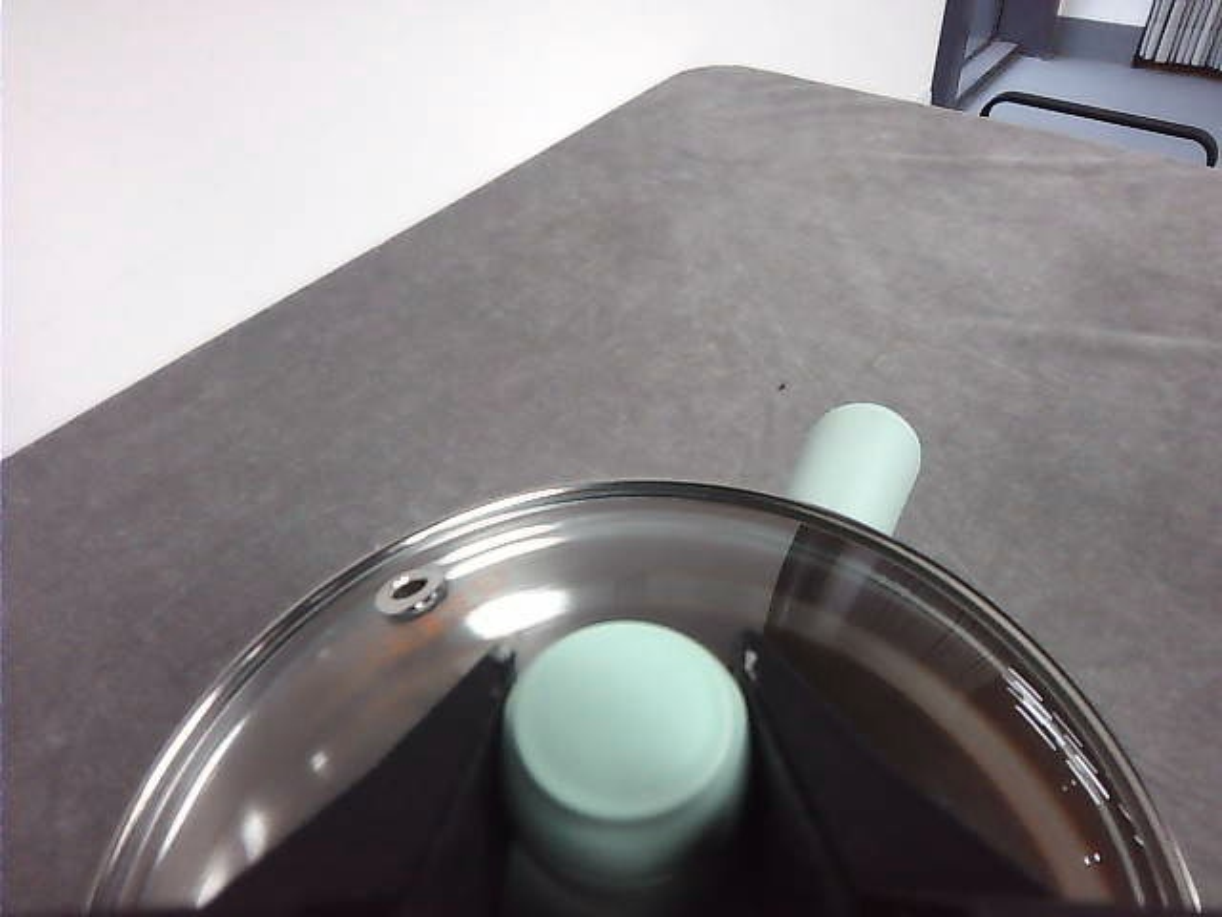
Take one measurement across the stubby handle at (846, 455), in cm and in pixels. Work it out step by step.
Actual size ≈ 3.2 cm
Edges: (804, 440), (915, 481)
Size in pixels = √((915 - 804)² + (481 - 440)²) = 118 px
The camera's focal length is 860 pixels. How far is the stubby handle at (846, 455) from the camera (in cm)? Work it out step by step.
Distance = focal length · actual size / size in pixels = 860 · 3.2 / 118 = 23.3 cm
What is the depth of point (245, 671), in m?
0.166
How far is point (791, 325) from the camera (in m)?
0.482
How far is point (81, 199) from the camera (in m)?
0.413
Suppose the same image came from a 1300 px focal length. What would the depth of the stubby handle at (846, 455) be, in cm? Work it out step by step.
Distance = focal length · actual size / size in pixels = 1300 · 3.2 / 118 = 35.3 cm
